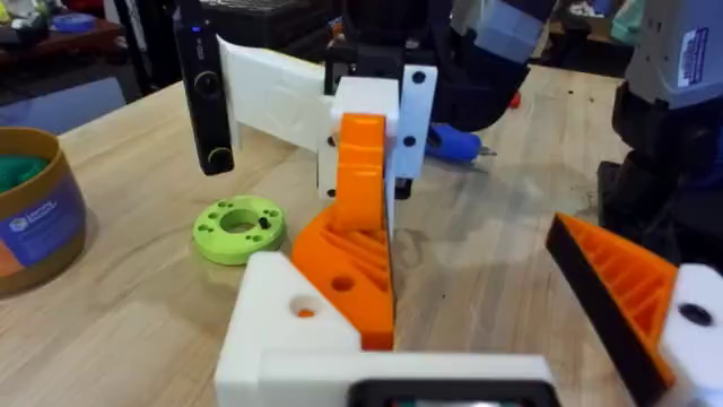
**Question:** Could a parallel gripper set to 5.7 inches close around the lime-green disc at x=240, y=224? Reply YES or NO.
**Answer:** YES.

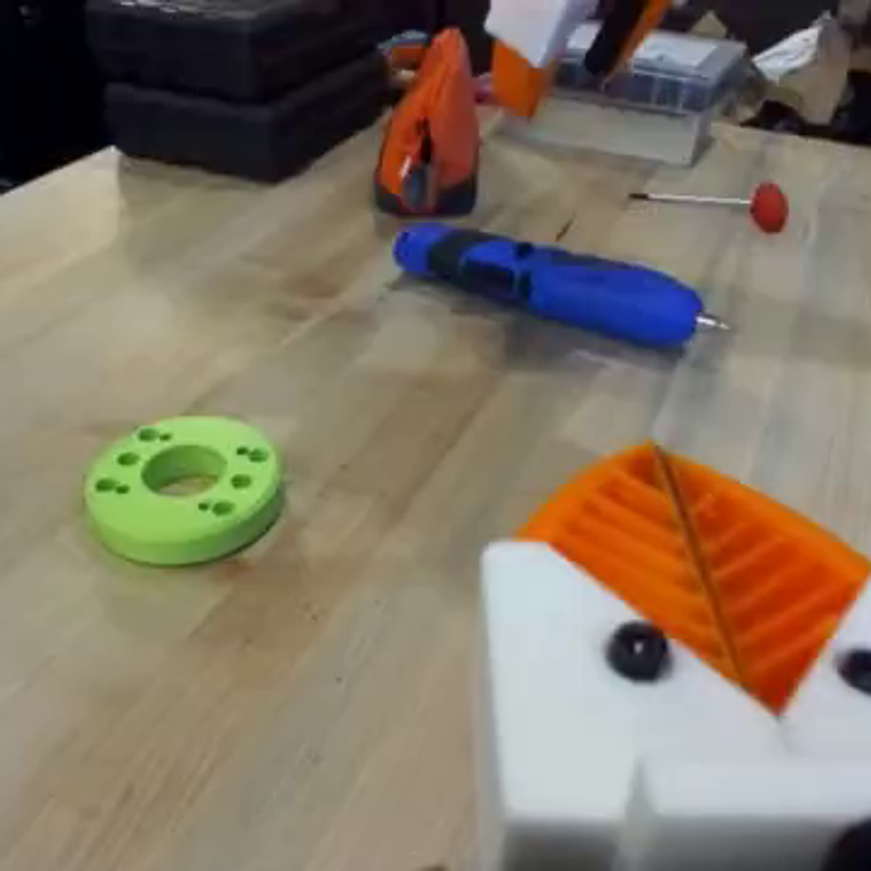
**Question:** Could a parallel gripper set to 3.6 inches close around the blue screwdriver? Reply YES or NO.
**Answer:** YES.

